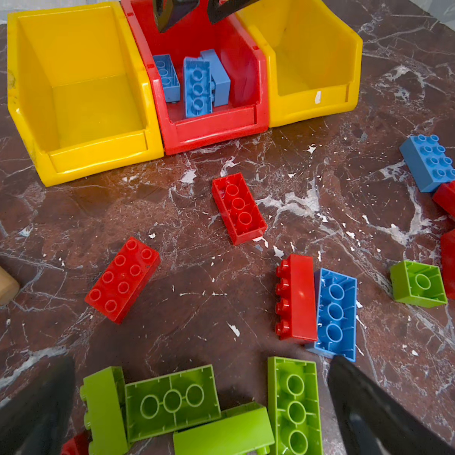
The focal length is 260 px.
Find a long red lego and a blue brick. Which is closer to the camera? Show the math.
Long red lego: at (120, 285), depth ≈ 21.1 cm
Blue brick: at (428, 163), depth ≈ 28.9 cm
Compare the depths: 21.1 < 28.9
Closer to the camera: long red lego
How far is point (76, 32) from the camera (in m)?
0.298
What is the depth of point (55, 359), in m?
0.206
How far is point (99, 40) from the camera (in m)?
0.313
